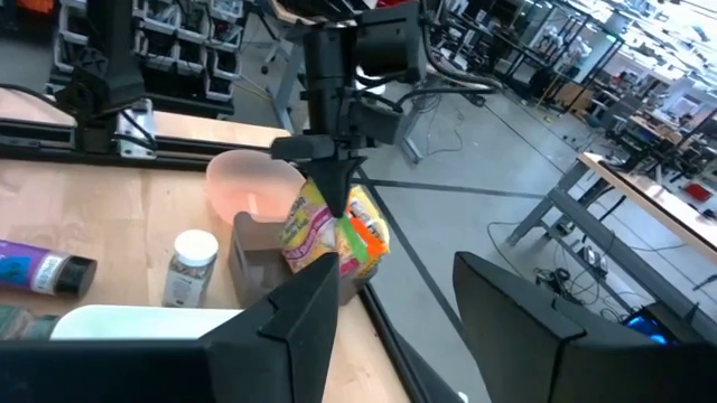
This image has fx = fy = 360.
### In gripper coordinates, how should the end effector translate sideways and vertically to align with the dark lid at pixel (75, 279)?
Left 322 mm, down 158 mm

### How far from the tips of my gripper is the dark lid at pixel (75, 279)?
About 431 mm

